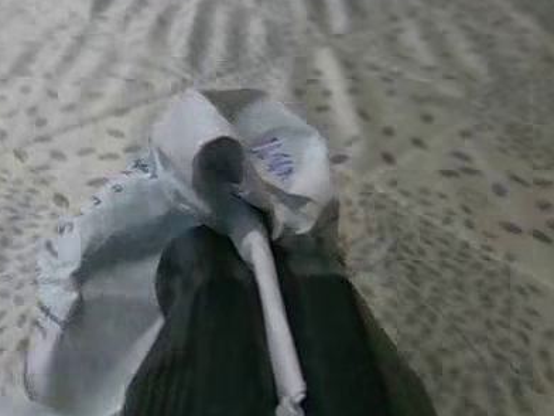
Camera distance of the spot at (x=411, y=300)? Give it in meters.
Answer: The spot at (x=411, y=300) lies at roughly 0.186m from the camera.
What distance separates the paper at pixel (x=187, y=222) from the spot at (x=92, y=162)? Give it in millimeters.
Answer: The vector from the paper at pixel (x=187, y=222) to the spot at (x=92, y=162) has a length of 144mm.
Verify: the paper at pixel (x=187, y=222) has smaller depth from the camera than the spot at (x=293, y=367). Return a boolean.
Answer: False
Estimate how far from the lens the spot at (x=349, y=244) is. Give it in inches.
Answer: From where the picture was taken, the spot at (x=349, y=244) is about 8.1in away.
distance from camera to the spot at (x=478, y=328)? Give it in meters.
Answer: The camera is separated from the spot at (x=478, y=328) by 0.180m.
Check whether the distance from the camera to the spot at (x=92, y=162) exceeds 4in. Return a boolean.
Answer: True
